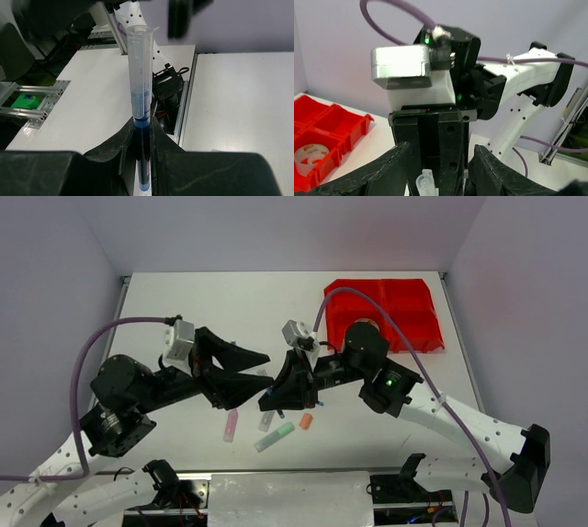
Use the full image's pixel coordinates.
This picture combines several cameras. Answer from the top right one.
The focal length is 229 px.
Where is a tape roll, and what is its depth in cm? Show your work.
Location: (310, 155)
Endpoints: (296, 168), (320, 144)
Size in pixels = sqrt((320 - 296)**2 + (168 - 144)**2) = 34 px
Real size ~ 8.9 cm
Distance from the camera = focal length * real size / size in pixels = 229 * 8.9 / 34 = 59.9 cm
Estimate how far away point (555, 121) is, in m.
0.80
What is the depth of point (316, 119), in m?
0.68
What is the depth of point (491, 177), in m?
0.09
